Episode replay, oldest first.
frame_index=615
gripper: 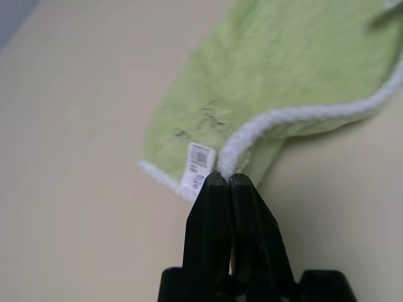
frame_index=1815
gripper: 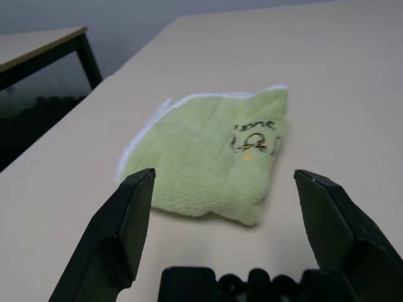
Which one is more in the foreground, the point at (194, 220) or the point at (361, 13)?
the point at (194, 220)
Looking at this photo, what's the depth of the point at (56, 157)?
30.1cm
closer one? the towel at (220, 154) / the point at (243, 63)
the towel at (220, 154)
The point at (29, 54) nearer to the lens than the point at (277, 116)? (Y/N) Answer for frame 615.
N
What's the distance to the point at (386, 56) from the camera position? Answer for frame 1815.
41.2cm
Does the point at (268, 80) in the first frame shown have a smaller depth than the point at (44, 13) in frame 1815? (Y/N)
Y
